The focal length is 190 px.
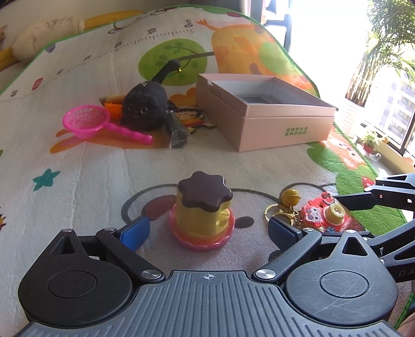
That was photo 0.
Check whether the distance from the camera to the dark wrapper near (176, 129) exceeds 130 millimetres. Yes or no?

yes

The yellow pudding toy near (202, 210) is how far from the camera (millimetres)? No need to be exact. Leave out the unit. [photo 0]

126

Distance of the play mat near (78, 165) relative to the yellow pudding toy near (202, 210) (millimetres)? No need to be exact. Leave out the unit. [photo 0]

192

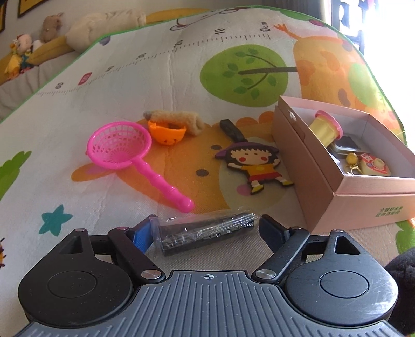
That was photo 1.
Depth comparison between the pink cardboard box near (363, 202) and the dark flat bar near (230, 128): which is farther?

dark flat bar

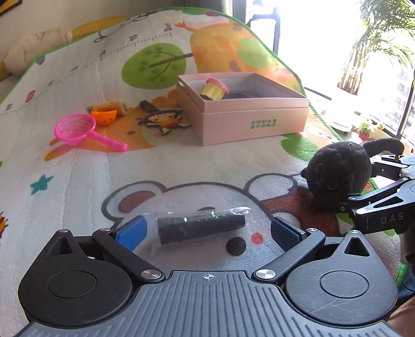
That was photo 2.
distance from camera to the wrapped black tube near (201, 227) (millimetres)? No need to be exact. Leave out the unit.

138

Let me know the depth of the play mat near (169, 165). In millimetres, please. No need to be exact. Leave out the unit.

248

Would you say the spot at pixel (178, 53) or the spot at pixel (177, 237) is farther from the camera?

spot at pixel (178, 53)

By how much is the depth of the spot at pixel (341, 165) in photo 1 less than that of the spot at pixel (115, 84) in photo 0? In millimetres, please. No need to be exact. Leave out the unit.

153

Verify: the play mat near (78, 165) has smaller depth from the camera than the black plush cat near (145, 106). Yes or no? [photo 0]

yes

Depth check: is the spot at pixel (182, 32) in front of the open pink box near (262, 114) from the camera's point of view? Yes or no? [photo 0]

no

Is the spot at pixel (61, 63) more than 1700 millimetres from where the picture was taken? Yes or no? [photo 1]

no

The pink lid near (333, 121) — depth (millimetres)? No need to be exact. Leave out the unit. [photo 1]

231

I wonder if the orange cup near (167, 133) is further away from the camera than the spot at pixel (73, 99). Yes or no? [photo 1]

no

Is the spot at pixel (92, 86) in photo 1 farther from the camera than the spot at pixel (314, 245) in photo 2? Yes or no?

yes

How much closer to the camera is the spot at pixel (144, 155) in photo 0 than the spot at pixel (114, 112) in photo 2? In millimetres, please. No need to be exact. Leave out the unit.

91

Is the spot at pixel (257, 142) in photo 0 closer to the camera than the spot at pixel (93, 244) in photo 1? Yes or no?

no

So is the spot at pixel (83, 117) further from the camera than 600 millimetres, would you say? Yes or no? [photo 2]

no

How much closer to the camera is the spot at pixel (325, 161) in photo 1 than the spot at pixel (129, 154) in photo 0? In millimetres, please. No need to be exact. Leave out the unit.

99

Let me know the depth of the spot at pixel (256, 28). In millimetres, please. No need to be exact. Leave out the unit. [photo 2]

2462

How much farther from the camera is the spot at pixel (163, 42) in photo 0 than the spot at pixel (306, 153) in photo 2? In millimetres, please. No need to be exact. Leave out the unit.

121

